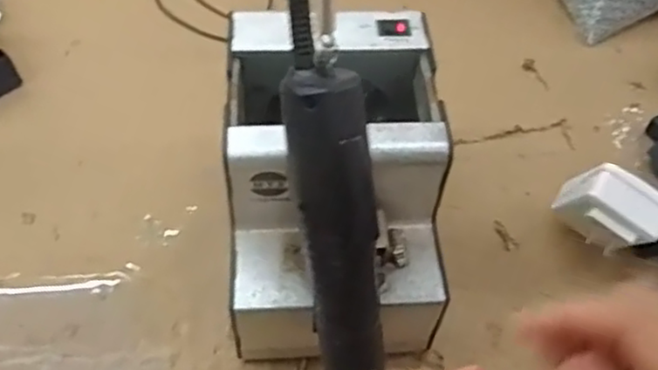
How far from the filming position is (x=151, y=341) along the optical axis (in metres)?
0.440

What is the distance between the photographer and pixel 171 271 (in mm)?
477

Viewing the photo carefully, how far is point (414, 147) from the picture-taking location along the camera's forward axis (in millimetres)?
364

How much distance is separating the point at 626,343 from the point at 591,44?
44.2cm

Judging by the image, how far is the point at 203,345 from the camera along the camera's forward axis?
44.2 centimetres

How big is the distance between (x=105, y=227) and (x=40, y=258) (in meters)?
0.048

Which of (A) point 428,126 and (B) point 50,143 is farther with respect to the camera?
(B) point 50,143

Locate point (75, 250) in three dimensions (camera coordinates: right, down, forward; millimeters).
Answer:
(-181, 46, 480)

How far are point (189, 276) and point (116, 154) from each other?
0.130m

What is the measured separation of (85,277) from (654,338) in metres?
0.363

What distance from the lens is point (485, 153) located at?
1.786 feet

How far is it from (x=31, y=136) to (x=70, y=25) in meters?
0.128

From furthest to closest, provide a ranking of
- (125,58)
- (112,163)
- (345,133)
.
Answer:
(125,58) > (112,163) > (345,133)

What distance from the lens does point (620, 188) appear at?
0.426m

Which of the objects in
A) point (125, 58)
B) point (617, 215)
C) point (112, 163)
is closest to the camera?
point (617, 215)

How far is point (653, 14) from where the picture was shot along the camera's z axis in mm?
647

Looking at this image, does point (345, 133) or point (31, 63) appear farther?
point (31, 63)

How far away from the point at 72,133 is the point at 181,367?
0.743 ft

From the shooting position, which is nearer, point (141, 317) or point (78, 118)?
point (141, 317)

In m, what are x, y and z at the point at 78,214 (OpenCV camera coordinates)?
(-0.185, 0.022, 0.498)

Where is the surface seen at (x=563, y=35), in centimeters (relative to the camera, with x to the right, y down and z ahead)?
(22.2, -14.2, 63.3)

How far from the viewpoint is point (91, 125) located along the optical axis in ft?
1.806

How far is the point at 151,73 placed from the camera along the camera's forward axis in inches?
23.37
